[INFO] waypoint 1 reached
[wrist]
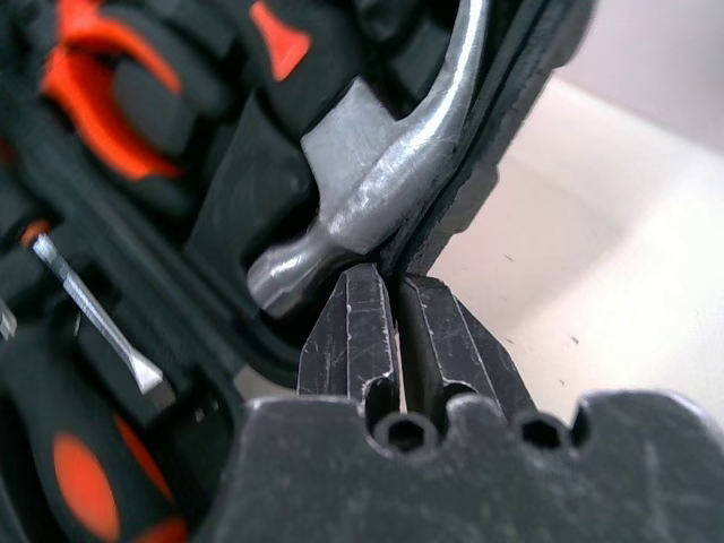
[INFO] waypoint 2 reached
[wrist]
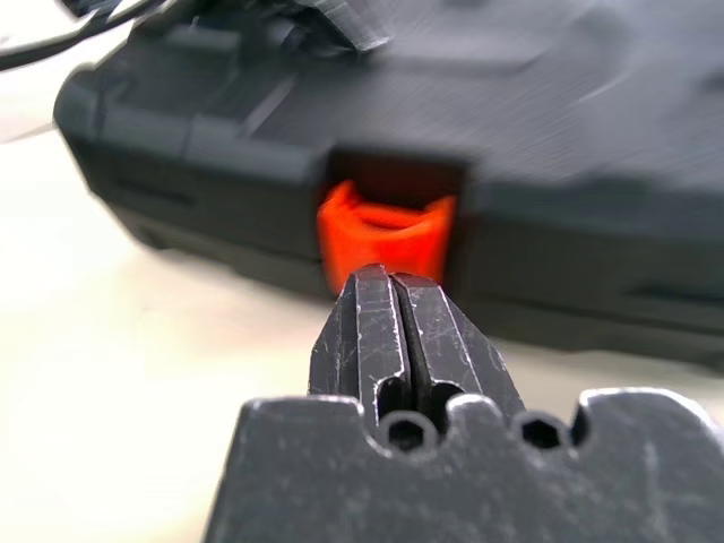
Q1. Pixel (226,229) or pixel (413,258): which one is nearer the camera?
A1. That's pixel (413,258).

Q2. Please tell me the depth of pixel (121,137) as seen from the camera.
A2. About 12.2 cm.

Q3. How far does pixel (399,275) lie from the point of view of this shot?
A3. I'd estimate 9.5 cm.

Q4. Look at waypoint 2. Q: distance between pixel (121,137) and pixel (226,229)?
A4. Roughly 3.7 cm in a straight line.

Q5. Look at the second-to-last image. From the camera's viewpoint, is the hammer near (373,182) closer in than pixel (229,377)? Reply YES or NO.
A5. YES

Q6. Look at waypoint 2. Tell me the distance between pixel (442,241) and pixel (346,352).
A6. Close to 5.1 cm.

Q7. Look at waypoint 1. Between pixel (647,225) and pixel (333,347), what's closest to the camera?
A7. It's pixel (333,347).

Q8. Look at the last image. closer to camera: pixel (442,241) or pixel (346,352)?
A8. That would be pixel (346,352).

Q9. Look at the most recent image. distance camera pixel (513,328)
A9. Roughly 12.5 cm.

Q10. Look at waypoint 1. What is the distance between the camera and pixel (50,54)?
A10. Maybe 17.6 cm.

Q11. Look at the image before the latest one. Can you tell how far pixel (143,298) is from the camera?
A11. 14.9 cm.

